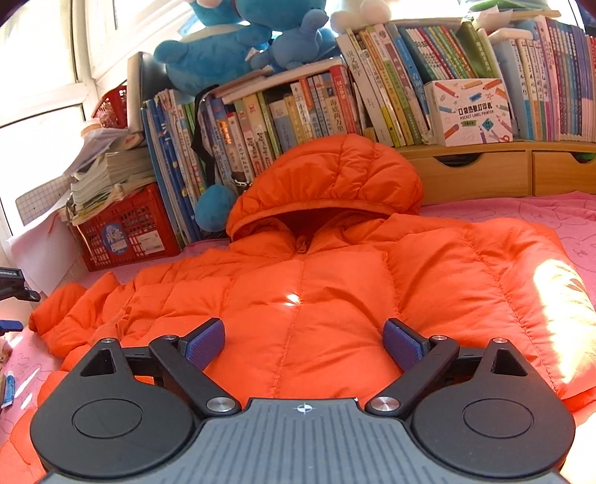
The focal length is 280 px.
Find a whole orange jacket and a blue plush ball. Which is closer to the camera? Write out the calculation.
Whole orange jacket: pixel (338, 222), depth: about 29.9 cm
Blue plush ball: pixel (214, 205), depth: about 41.1 cm
Compare the depths: 29.9 < 41.1
Answer: whole orange jacket
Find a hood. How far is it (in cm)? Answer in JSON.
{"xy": [350, 172], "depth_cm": 26.9}
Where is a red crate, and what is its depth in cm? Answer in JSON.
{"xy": [133, 231], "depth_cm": 48.5}
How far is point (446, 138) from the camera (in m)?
0.31
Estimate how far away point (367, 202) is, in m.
0.27
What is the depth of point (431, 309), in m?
0.15
